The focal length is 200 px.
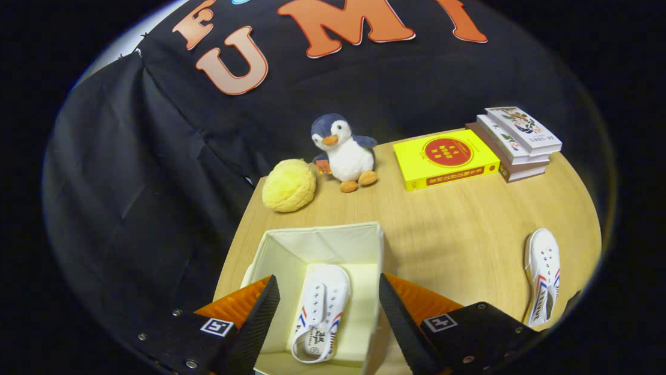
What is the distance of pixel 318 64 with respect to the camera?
1.784 feet

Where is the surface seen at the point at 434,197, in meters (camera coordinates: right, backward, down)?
(0.240, -0.420, 0.024)

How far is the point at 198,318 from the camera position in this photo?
58 mm

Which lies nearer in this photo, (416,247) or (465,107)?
(416,247)

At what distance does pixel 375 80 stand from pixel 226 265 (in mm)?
815

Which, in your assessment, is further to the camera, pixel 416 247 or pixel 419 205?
pixel 419 205

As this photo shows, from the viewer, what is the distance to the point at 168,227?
0.633 meters

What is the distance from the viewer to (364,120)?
697 mm

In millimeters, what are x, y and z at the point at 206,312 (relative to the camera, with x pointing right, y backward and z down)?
(-71, -71, 79)

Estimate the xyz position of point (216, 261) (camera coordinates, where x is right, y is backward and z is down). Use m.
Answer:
(-0.590, -0.808, 0.423)

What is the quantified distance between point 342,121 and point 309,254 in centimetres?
35.8

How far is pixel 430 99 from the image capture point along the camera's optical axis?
22.65 inches

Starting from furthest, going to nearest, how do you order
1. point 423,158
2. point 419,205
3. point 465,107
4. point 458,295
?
point 465,107 > point 423,158 > point 419,205 > point 458,295

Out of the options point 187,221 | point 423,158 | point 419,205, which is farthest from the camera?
point 187,221

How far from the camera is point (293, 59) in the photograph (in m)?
0.532

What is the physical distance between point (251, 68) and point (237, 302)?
2.612 ft

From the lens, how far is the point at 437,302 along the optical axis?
0.084 meters

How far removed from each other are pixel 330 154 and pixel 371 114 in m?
0.302

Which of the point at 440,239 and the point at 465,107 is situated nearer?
the point at 440,239

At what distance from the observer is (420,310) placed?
7.9 cm

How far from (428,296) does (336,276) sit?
0.264 m

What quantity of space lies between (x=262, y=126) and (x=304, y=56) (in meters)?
0.394

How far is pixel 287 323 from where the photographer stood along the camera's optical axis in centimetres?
28.2
